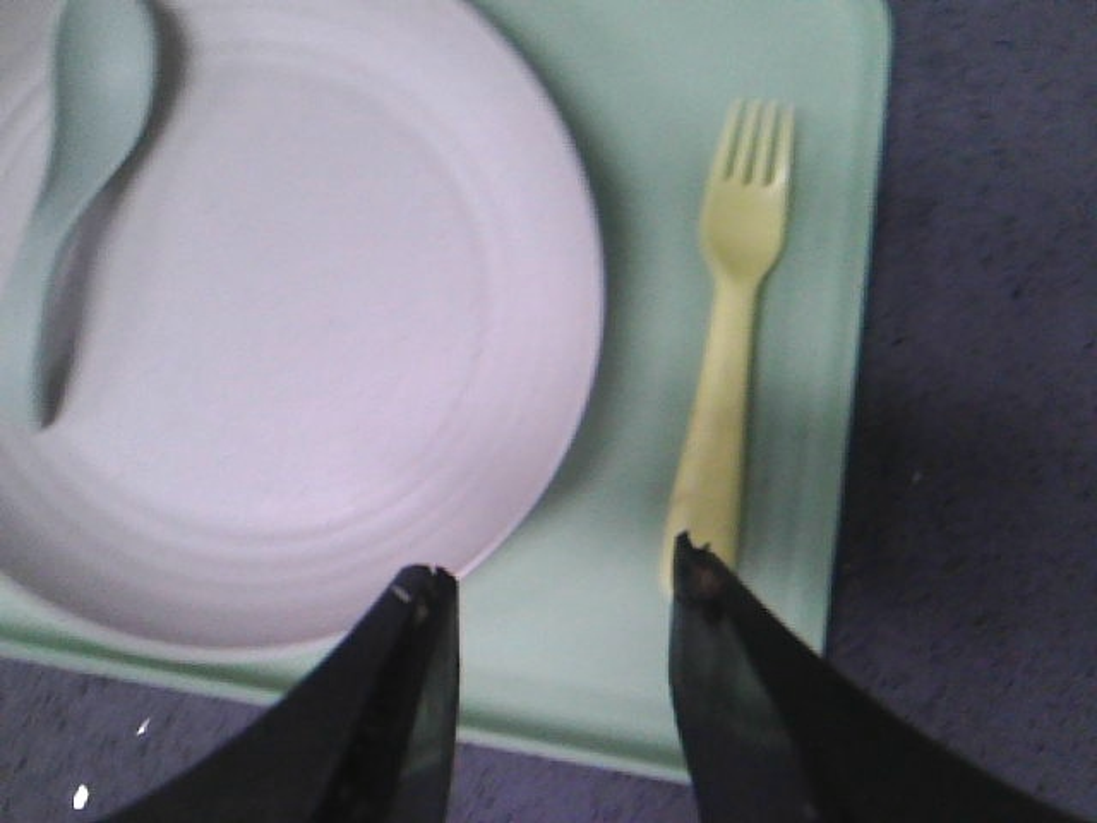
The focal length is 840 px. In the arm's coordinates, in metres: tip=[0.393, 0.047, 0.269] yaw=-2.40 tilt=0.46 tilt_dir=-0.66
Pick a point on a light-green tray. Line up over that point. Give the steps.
Light-green tray: at (566, 612)
Where the gripper would land: (600, 538)
Error right in the picture ~ -0.011 m
Error up in the picture ~ -0.024 m
Picture right, in the arm's axes = (cos(yaw), sin(yaw)) = (cos(-2.40), sin(-2.40)) = (-0.737, -0.675)
Picture up, in the arm's axes = (-sin(yaw), cos(yaw)) = (0.675, -0.737)
Move = error right * picture right + error up * picture up = -0.011 * (-0.737, -0.675) + (-0.024) * (0.675, -0.737) = (-0.008, 0.025) m
New position = tip + move = (0.393, 0.047) + (-0.008, 0.025) = (0.385, 0.072) m
Distance to move = sqrt((-0.008)**2 + 0.025**2) = 0.026 m
Lined up before the move (within 0.02 m)? 0.026 >= 0.02, so no
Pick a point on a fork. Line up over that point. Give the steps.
Fork: at (744, 210)
Where the gripper would land: (600, 538)
Error right in the picture ~ 0.048 m
Error up in the picture ~ 0.101 m
Picture right, in the arm's axes = (cos(yaw), sin(yaw)) = (cos(-2.40), sin(-2.40)) = (-0.737, -0.675)
Picture up, in the arm's axes = (-sin(yaw), cos(yaw)) = (0.675, -0.737)
Move = error right * picture right + error up * picture up = 0.048 * (-0.737, -0.675) + 0.101 * (0.675, -0.737) = (0.033, -0.107) m
New position = tip + move = (0.393, 0.047) + (0.033, -0.107) = (0.426, -0.060) m
Distance to move = sqrt(0.033**2 + (-0.107)**2) = 0.112 m
Lined up before the move (within 0.02 m)? 0.112 >= 0.02, so no
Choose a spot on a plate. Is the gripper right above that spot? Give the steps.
Plate: at (336, 278)
Where the gripper would land: (600, 538)
Error right in the picture ~ -0.084 m
Error up in the picture ~ 0.085 m
Picture right, in the arm's axes = (cos(yaw), sin(yaw)) = (cos(-2.40), sin(-2.40)) = (-0.737, -0.675)
Picture up, in the arm's axes = (-sin(yaw), cos(yaw)) = (0.675, -0.737)
Move = error right * picture right + error up * picture up = -0.084 * (-0.737, -0.675) + 0.085 * (0.675, -0.737) = (0.119, -0.006) m
New position = tip + move = (0.393, 0.047) + (0.119, -0.006) = (0.512, 0.041) m
Distance to move = sqrt(0.119**2 + (-0.006)**2) = 0.119 m
Lined up (within 0.02 m)? 0.119 >= 0.02, so no
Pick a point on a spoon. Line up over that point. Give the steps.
Spoon: at (105, 59)
Where the gripper would land: (600, 538)
Error right in the picture ~ -0.156 m
Error up in the picture ~ 0.157 m
Picture right, in the arm's axes = (cos(yaw), sin(yaw)) = (cos(-2.40), sin(-2.40)) = (-0.737, -0.675)
Picture up, in the arm's axes = (-sin(yaw), cos(yaw)) = (0.675, -0.737)
Move = error right * picture right + error up * picture up = -0.156 * (-0.737, -0.675) + 0.157 * (0.675, -0.737) = (0.221, -0.010) m
New position = tip + move = (0.393, 0.047) + (0.221, -0.010) = (0.614, 0.037) m
Distance to move = sqrt(0.221**2 + (-0.010)**2) = 0.221 m
Lined up before the move (within 0.02 m)? 0.221 >= 0.02, so no
